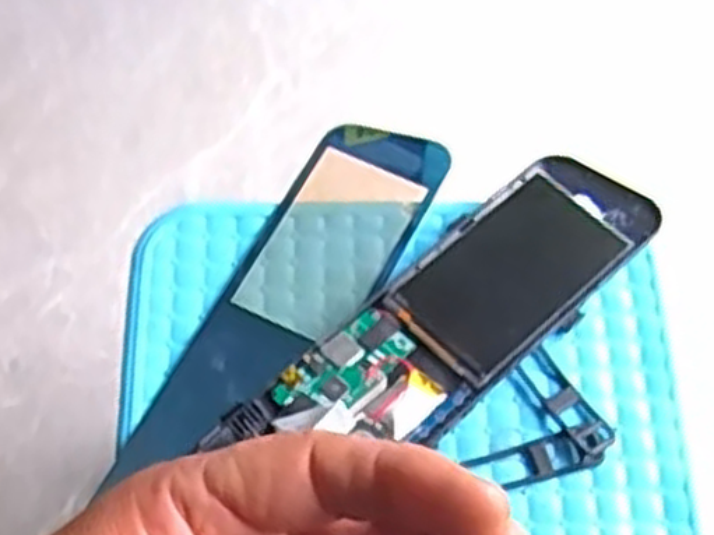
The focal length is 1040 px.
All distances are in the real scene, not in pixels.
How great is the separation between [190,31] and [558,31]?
0.439 meters

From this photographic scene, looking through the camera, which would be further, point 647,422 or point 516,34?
point 516,34

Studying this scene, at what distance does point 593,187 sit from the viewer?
0.539 m

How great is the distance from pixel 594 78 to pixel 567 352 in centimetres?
84.6

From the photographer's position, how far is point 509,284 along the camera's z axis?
507 millimetres

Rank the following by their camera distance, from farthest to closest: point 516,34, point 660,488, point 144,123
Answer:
point 516,34
point 144,123
point 660,488

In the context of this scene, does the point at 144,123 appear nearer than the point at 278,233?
No

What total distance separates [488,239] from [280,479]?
292 millimetres

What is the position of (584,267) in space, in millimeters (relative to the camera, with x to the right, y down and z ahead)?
(110, 1, 512)

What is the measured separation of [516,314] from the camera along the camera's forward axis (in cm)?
49.8

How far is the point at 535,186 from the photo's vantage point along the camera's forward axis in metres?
0.535

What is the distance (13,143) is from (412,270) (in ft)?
2.350

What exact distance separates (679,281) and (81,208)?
753 millimetres

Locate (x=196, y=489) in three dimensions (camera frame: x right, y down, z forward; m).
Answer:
(-0.040, 0.055, 0.252)

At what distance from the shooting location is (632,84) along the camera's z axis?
1296mm

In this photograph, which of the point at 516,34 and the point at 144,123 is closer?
the point at 144,123

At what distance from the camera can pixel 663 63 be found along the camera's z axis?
1.315 metres

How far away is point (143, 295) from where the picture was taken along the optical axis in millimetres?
508

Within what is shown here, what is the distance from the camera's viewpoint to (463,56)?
1.233m

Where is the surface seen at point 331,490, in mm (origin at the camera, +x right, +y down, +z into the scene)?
(-6, 53, 245)

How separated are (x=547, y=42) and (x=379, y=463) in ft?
3.637

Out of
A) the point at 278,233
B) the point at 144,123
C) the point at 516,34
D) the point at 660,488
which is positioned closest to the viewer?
the point at 660,488

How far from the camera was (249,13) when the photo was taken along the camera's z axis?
120.7cm
